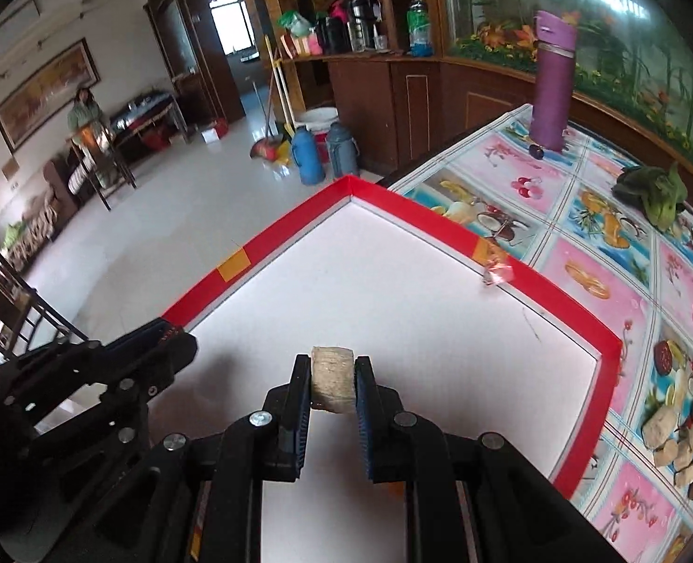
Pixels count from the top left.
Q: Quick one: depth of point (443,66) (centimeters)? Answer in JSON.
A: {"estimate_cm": 98.4}
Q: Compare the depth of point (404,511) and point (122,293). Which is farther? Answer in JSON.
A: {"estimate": "point (122,293)"}
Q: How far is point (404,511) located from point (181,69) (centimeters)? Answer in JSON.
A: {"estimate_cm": 476.4}
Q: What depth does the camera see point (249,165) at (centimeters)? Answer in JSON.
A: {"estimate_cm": 197.7}
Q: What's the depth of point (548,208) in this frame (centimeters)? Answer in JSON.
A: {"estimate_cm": 24.6}
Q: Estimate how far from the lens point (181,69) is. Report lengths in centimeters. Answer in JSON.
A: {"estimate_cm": 277.0}
